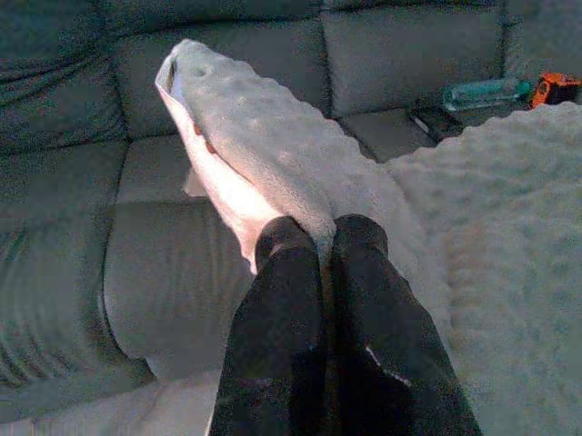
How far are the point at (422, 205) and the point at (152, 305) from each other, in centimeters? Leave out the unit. 46.0
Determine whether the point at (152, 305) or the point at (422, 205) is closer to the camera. point at (422, 205)
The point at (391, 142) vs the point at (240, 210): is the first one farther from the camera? yes
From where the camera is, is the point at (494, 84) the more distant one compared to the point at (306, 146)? yes
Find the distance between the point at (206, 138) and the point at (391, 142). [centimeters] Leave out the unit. 75.8
